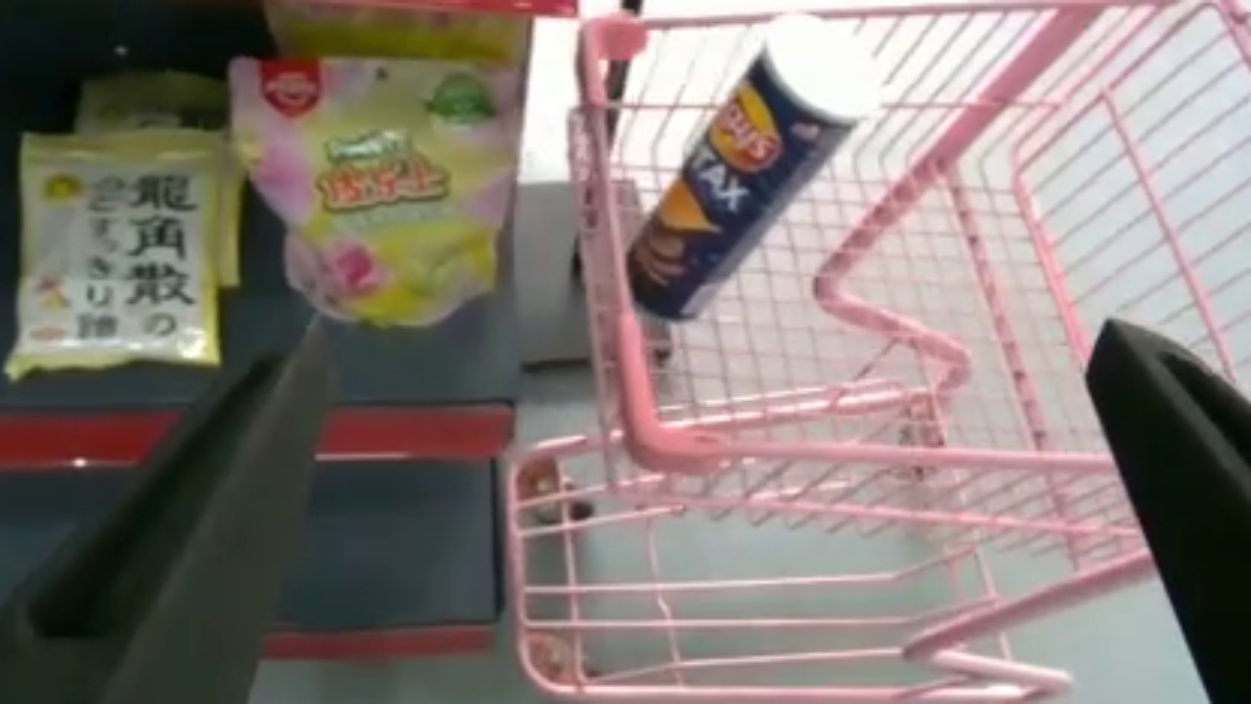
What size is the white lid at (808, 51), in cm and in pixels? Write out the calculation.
Real size ≈ 6.6 cm
Edges: (775, 18), (868, 112)
Size in the image = √((868 − 775)² + (112 − 18)²) = 132 px
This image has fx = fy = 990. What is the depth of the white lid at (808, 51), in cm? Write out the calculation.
Distance from the camera = focal length × real size / size in the image = 990 × 6.6 / 132 = 49.5 cm
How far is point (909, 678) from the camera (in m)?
1.193
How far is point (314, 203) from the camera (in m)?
0.614
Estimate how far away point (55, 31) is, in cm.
72.1
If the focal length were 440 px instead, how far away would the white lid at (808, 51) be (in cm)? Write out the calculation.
Distance from the camera = focal length × real size / size in the image = 440 × 6.6 / 132 = 22.0 cm
